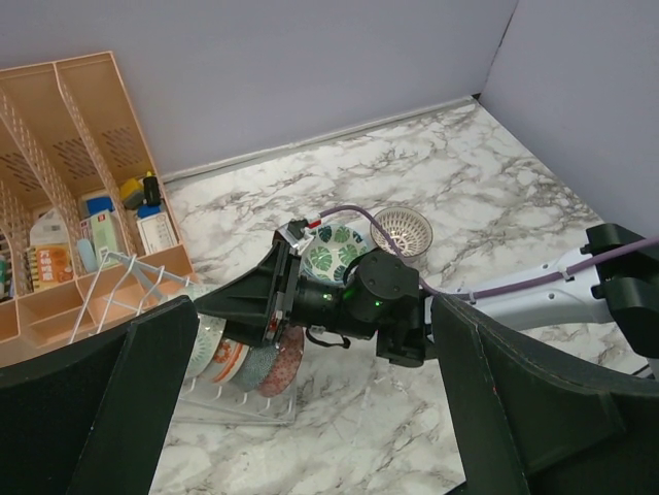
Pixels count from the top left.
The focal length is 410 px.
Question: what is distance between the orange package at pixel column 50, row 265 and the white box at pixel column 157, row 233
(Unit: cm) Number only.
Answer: 17.0

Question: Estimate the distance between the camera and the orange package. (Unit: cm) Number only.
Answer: 65.4

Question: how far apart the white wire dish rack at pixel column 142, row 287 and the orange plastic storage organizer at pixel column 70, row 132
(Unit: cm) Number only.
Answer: 29.6

